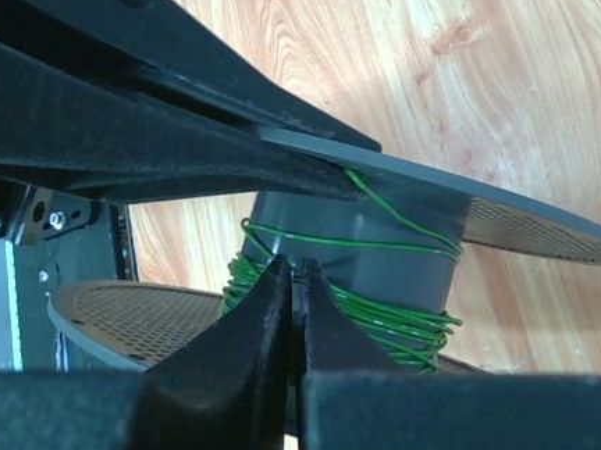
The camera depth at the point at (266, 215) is 8.2 inches.
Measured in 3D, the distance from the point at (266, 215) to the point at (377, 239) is 1.6 inches.
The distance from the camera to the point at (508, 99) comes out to 13.7 inches.
